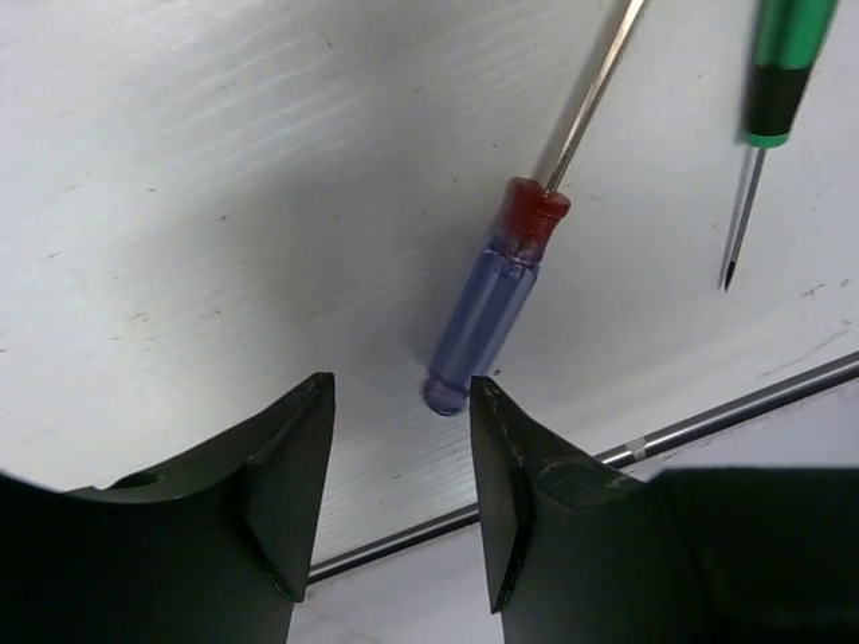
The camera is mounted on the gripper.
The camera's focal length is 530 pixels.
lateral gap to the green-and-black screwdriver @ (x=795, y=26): 8.8 centimetres to the right
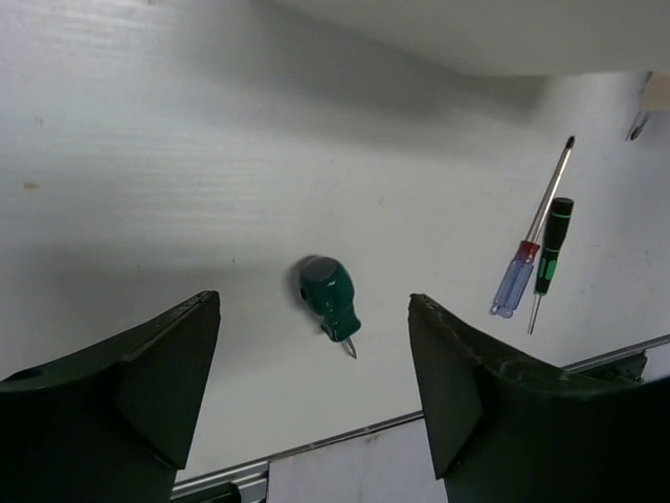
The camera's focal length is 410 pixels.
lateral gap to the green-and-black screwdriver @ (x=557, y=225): 21.7 centimetres to the right
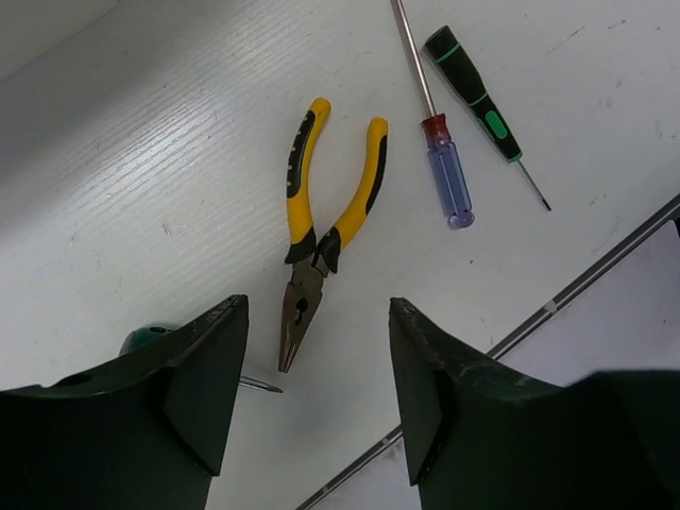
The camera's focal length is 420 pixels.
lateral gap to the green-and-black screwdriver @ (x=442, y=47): 7.1 centimetres to the right
